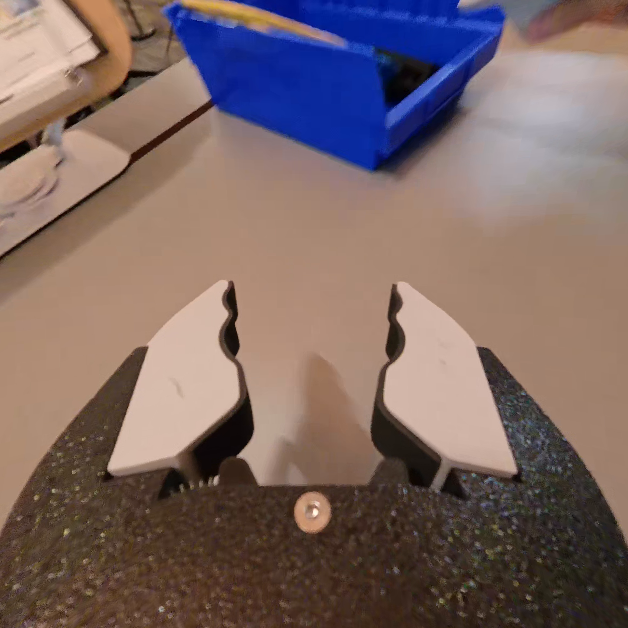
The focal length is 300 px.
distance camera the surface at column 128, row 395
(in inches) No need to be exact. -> 3 inches
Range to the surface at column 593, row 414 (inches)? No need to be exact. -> 7 inches
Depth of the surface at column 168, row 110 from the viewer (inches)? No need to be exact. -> 16 inches
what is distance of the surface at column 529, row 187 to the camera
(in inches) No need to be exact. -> 10 inches
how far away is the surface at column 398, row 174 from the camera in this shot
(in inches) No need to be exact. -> 11 inches
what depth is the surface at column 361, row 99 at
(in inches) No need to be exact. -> 9 inches
